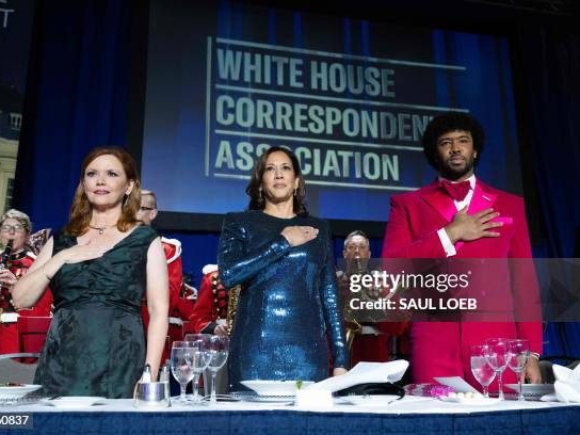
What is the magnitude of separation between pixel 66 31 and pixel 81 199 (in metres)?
3.58

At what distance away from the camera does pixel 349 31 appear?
5803mm

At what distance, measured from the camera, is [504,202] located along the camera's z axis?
227 cm

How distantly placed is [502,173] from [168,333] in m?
3.41

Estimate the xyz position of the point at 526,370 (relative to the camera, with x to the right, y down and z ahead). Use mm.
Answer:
(691, 448, 1954)

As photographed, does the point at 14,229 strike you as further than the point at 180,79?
No

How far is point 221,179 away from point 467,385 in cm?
385

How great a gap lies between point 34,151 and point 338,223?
2430 millimetres

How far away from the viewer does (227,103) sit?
5312mm

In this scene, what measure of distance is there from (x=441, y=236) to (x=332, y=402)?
942 millimetres

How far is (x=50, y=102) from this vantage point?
506 cm

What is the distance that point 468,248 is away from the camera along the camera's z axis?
2.18 meters

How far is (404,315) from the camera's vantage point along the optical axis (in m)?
3.81

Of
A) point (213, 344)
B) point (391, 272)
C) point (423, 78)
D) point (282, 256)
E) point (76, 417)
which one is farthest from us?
point (423, 78)

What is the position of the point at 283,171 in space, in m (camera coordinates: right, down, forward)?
(-0.02, -0.15, 2.19)

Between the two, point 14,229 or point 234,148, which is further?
point 234,148

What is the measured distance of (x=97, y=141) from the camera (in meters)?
5.09

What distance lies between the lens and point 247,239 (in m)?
2.13

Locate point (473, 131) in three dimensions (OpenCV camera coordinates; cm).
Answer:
(68, -32, 247)

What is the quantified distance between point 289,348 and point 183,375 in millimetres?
607

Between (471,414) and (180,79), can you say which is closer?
(471,414)

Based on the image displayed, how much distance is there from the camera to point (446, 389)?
1536 millimetres

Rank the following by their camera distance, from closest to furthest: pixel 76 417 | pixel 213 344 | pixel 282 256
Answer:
pixel 76 417 < pixel 213 344 < pixel 282 256
